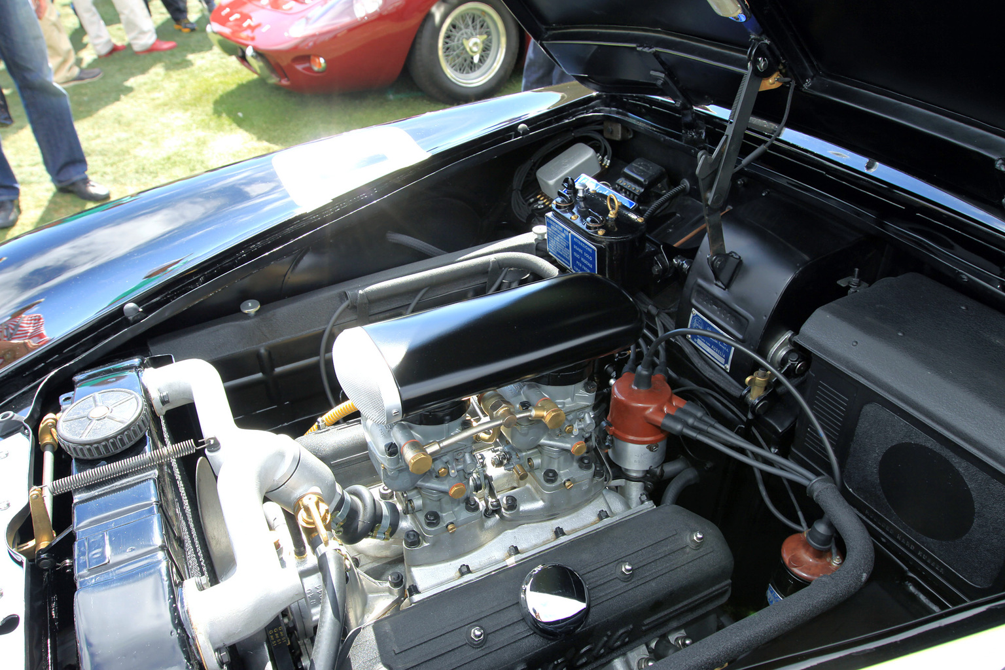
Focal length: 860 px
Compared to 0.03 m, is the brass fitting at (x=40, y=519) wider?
no
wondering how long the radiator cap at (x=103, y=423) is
0.101 m, roughly.
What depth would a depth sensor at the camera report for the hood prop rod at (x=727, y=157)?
It's about 1.075 m away.
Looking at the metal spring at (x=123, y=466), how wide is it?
The metal spring at (x=123, y=466): about 0.013 m.
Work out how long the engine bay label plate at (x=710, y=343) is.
Best guess, 0.098 m.
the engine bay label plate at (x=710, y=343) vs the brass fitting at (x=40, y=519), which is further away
The engine bay label plate.
